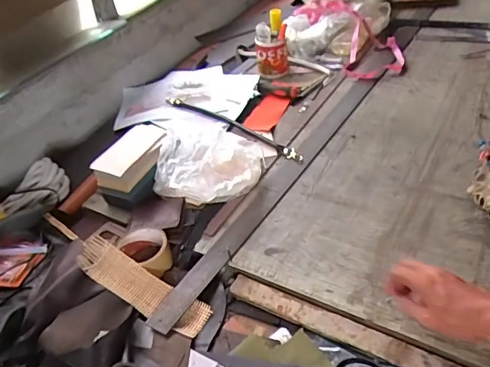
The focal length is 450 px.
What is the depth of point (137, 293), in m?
0.696
